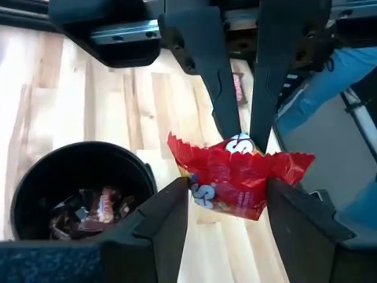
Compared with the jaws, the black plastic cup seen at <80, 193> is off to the left.
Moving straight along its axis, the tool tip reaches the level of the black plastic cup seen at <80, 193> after 224 millimeters.
